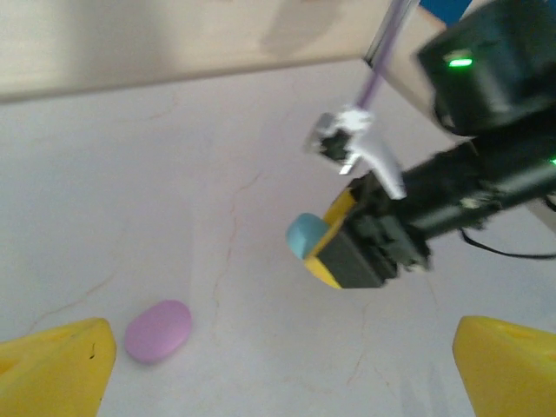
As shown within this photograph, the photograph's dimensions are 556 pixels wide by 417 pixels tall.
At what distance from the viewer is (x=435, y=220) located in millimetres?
238

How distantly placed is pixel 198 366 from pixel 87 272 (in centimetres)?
14.2

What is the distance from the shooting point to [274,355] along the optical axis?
1.086ft

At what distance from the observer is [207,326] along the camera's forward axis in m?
0.331

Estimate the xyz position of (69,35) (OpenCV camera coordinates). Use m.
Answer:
(-0.269, -0.221, 0.436)

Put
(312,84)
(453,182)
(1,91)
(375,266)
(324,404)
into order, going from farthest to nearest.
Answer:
(312,84)
(1,91)
(324,404)
(375,266)
(453,182)

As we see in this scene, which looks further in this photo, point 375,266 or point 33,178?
point 33,178

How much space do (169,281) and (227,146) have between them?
21.7 centimetres

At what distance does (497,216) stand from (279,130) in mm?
383

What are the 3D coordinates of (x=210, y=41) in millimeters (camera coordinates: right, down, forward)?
(-111, -269, 553)

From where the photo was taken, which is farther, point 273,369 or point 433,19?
point 433,19

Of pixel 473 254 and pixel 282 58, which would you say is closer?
pixel 473 254

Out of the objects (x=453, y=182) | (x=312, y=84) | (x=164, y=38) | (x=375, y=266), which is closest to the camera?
(x=453, y=182)

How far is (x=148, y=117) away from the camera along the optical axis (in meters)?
0.481

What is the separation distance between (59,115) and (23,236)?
187mm

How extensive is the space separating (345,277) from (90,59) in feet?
1.499

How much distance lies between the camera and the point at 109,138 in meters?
0.440

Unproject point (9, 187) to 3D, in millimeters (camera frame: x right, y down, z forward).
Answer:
(-290, -21, 363)

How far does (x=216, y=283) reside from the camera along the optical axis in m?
0.360

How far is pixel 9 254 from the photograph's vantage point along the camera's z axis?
32.2 cm

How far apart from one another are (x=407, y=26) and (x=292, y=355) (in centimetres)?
73.2

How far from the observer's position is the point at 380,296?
1.322 ft

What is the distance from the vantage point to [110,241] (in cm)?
35.6
